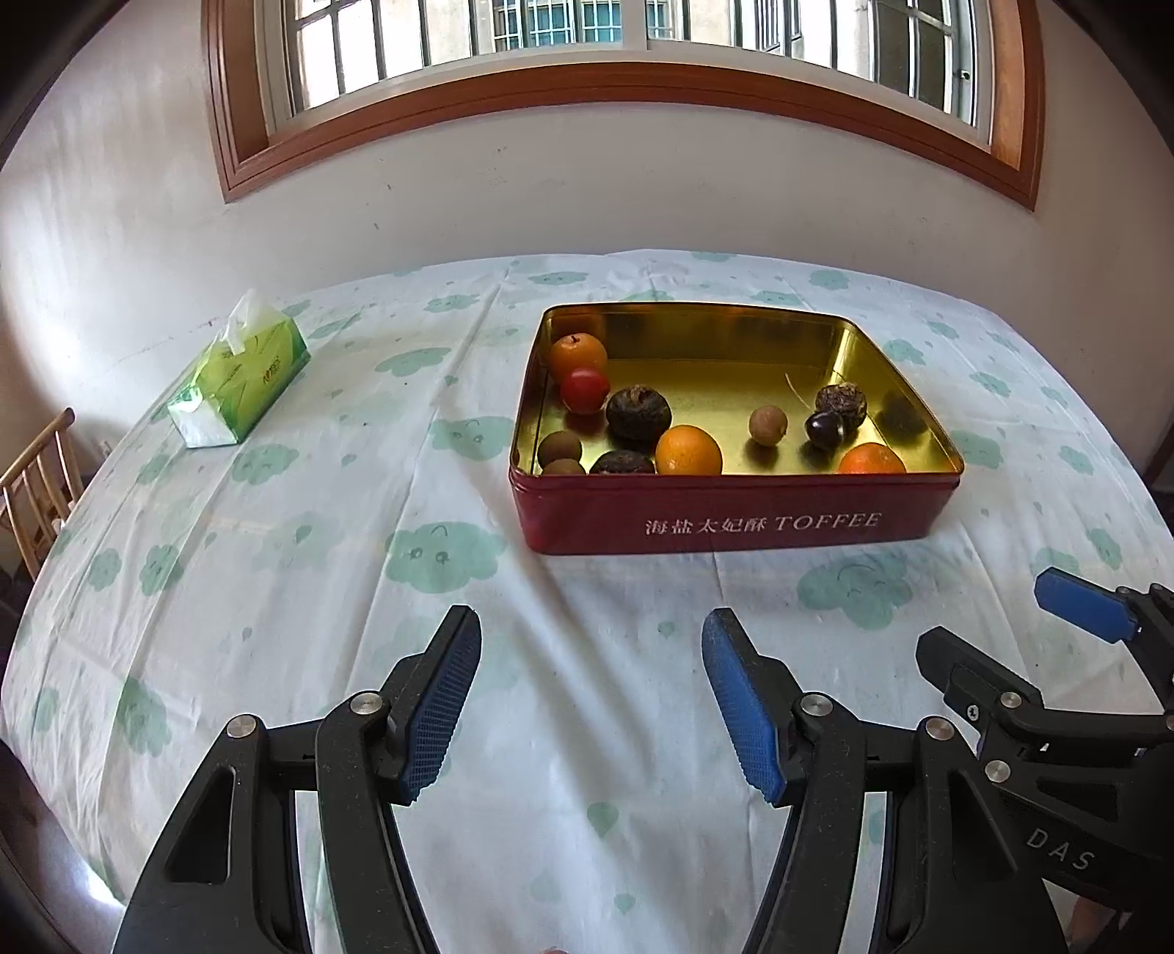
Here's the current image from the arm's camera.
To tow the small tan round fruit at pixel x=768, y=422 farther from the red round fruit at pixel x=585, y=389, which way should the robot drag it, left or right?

Right

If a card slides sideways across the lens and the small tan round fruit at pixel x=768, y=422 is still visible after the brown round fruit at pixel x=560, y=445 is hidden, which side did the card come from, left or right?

Left

